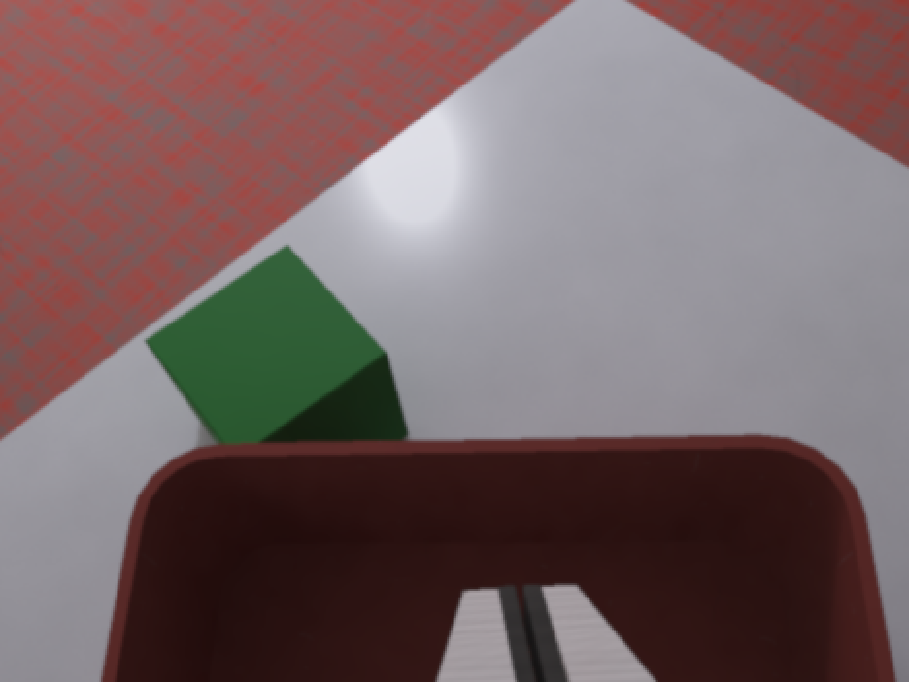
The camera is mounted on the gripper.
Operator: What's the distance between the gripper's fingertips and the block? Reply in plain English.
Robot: roughly 12.7 cm
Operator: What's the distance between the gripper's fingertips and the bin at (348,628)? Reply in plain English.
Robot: roughly 12.9 cm
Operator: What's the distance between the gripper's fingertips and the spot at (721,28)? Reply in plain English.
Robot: roughly 28.4 cm
